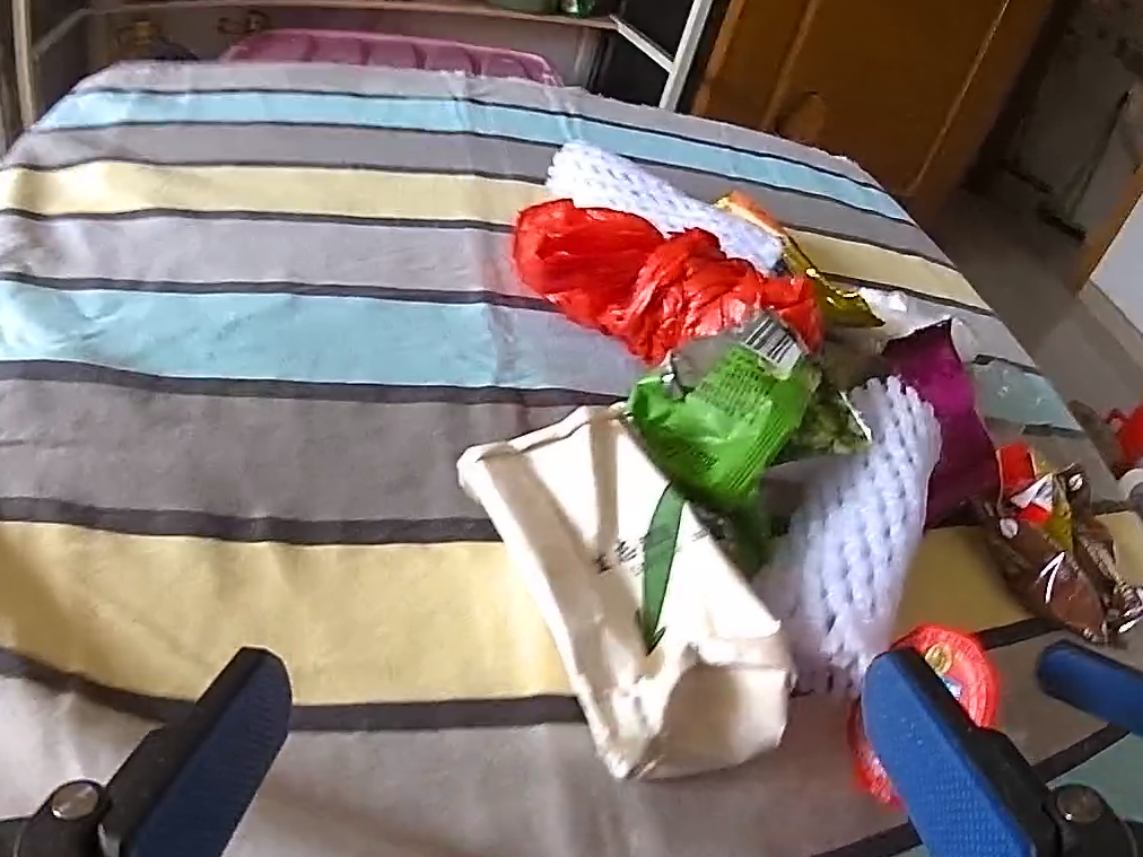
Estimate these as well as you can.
how far between the cream cloth bag at (686,682) and the striped cloth at (159,417)
Use a full sentence.
Answer: The distance from the cream cloth bag at (686,682) to the striped cloth at (159,417) is 161 mm.
To grasp the cream cloth bag at (686,682), what opening width is needed? Use a full sentence.
Answer: The cream cloth bag at (686,682) is roughly 42 mm across.
Depth estimate for the striped cloth, please. Use a full sentence.
Answer: The distance from the camera to the striped cloth is 178 mm.
the depth at the cream cloth bag at (686,682)? Use a full sentence.
Answer: Relative to the camera, the cream cloth bag at (686,682) sits at a depth of 138 mm.
